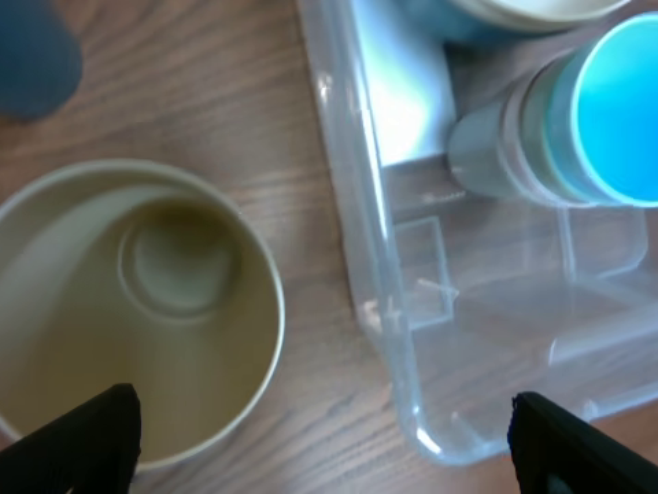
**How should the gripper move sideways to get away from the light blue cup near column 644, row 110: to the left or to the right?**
left

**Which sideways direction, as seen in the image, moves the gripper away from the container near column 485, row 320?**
left

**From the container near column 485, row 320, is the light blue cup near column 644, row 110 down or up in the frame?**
up

